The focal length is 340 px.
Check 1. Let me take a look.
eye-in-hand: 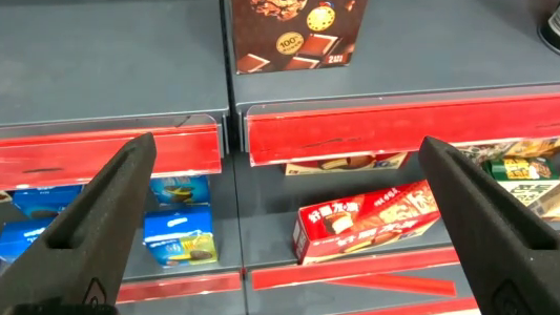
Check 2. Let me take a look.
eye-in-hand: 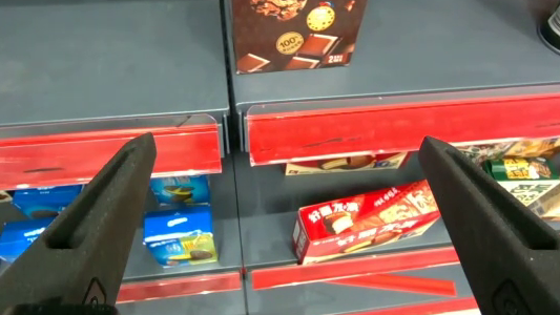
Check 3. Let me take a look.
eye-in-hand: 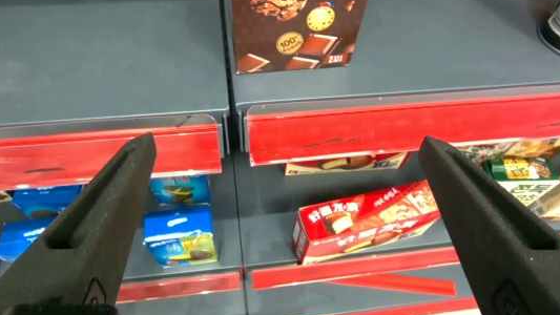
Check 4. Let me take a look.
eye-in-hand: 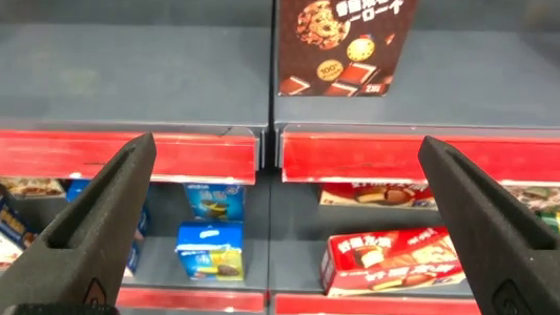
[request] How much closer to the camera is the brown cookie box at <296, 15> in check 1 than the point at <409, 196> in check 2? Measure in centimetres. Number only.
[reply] 34.1
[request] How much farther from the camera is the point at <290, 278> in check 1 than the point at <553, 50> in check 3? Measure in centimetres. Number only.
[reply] 32.4
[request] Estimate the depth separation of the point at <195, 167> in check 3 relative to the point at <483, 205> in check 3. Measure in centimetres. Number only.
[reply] 18.0
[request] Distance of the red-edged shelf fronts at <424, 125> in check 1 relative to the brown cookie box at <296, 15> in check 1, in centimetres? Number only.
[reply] 14.2
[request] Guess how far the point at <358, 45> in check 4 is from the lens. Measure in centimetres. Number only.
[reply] 26.7
